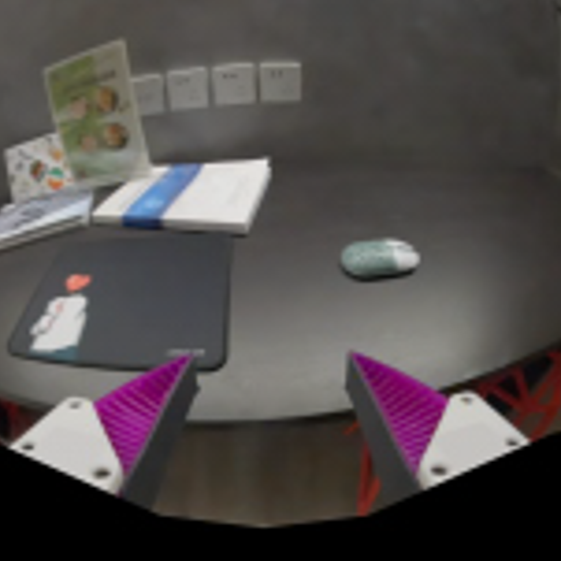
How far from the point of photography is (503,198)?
23.72 inches

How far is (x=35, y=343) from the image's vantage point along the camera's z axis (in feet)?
1.01

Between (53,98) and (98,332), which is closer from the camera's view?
(98,332)

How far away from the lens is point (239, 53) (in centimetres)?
55.4

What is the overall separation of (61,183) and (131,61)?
346mm

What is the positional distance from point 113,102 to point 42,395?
0.56 metres

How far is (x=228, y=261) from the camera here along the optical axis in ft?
1.44

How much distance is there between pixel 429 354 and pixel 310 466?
42.27 inches

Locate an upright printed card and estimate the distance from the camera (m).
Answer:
[94,105], 0.517 m

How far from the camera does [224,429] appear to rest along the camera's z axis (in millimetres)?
274

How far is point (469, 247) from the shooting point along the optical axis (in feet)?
1.52

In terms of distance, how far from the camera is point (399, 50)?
0.57 m

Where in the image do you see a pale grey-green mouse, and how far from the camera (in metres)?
(384, 258), 0.411 metres

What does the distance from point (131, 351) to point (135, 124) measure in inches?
18.88

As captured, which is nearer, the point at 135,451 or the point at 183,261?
the point at 135,451

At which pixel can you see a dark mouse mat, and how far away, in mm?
(139, 295), 387 mm

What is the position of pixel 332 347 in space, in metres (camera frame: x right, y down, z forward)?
(0.054, 0.071, 0.334)

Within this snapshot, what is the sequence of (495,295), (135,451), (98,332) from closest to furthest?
(135,451) → (98,332) → (495,295)

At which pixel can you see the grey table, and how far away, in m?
(406, 321), 0.356 m

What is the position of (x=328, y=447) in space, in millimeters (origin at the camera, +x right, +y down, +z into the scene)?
(205, 705, 1217)

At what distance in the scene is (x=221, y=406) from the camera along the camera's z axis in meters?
0.28
